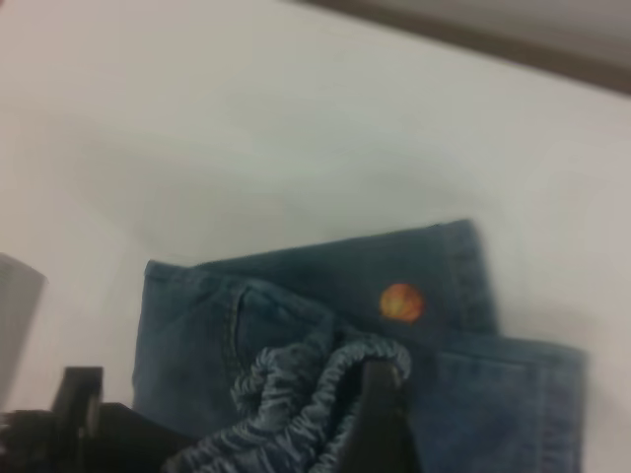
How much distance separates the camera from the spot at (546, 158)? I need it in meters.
0.347 m
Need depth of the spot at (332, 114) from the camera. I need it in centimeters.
42.0 cm
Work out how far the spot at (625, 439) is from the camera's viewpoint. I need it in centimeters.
30.2 cm
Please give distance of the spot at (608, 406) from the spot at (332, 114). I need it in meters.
0.247 m
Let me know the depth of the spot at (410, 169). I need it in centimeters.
38.4 cm
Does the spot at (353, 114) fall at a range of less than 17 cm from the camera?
nope
